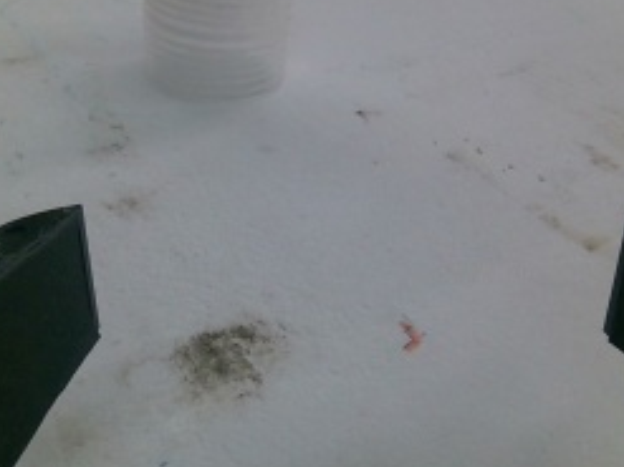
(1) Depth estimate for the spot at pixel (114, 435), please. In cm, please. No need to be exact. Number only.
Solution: 13
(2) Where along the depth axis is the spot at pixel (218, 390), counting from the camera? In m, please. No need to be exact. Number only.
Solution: 0.14
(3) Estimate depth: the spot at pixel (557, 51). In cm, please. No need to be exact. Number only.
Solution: 38
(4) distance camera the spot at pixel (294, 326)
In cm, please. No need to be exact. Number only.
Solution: 16
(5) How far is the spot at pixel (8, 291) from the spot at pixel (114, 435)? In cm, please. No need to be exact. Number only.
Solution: 8
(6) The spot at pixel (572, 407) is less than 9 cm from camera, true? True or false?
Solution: False.
